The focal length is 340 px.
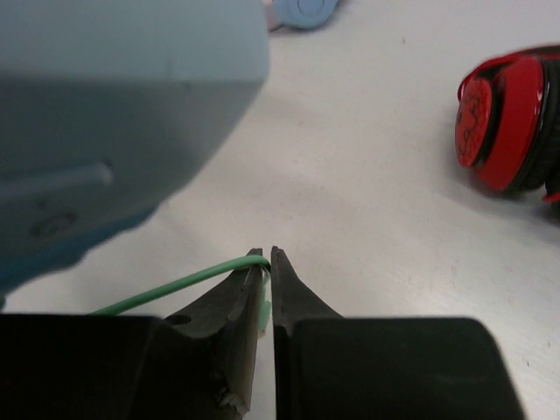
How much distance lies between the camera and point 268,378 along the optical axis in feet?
0.648

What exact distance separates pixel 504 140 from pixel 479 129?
0.053 ft

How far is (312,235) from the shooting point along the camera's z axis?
9.74 inches

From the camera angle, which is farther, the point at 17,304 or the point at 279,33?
the point at 279,33

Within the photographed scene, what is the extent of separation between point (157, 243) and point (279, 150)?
0.130m

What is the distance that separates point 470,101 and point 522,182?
63 millimetres

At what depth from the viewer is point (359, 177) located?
0.889ft

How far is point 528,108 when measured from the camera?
19.0cm

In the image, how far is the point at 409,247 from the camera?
0.750 feet

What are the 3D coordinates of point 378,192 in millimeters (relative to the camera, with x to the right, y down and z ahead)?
(74, -17, 259)

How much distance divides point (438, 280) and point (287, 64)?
28.4cm

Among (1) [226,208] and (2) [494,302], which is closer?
(2) [494,302]

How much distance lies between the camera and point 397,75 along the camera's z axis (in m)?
0.335

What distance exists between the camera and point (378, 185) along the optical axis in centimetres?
26.3

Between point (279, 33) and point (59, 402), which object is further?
point (279, 33)

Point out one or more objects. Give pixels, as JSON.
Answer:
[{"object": "cable", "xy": [175, 284]}]

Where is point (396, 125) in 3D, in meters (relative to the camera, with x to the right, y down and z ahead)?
(0.101, -0.078, 0.296)

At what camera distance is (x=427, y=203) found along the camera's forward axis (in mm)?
245
